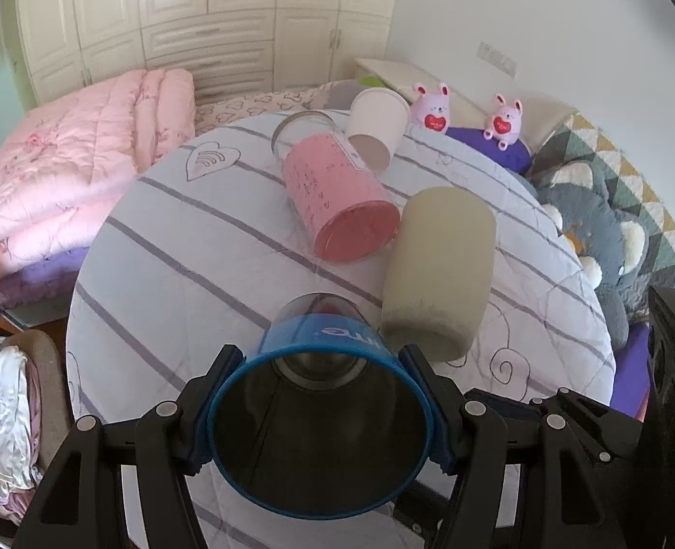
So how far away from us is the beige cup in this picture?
Roughly 16.1 centimeters
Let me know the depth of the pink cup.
Roughly 18.1 centimeters
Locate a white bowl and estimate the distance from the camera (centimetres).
I don't see the white bowl anywhere in the frame.
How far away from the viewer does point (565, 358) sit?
Roughly 20.2 centimeters
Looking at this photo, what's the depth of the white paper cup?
Roughly 26.6 centimeters
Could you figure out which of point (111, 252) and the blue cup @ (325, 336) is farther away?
Point (111, 252)
